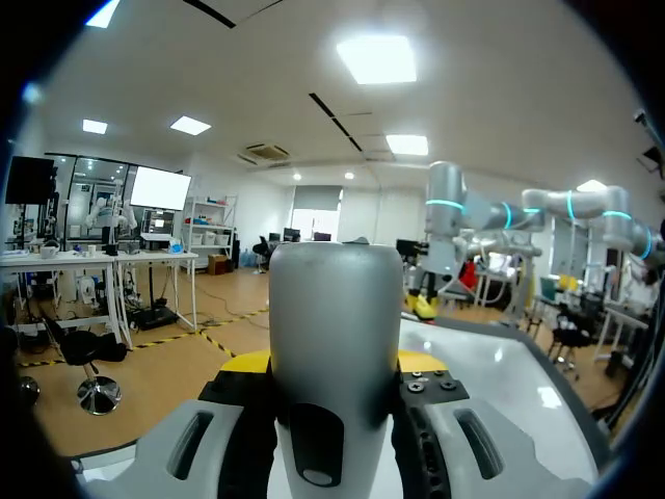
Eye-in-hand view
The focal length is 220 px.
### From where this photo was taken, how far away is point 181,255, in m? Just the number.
1.482

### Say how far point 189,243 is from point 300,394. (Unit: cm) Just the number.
453.3

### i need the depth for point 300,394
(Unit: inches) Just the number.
2.7

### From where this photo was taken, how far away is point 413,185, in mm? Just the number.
4715

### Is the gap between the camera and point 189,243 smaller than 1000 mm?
no

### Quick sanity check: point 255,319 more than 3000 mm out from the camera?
no

